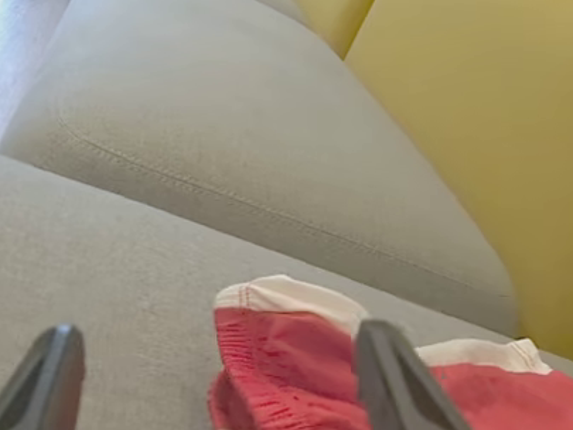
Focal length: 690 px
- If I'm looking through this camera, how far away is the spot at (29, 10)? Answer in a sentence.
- The camera's distance to the spot at (29, 10) comes out to 205.5cm.
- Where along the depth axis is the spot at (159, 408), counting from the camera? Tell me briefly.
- The spot at (159, 408) is at a depth of 26.9cm.
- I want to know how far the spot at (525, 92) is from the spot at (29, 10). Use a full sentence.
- The vector from the spot at (525, 92) to the spot at (29, 10) has a length of 158.7cm.
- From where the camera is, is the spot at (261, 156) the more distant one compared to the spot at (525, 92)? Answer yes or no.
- No.
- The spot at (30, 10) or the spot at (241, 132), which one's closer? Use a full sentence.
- Between the spot at (241, 132) and the spot at (30, 10), the one more in the foreground is the spot at (241, 132).
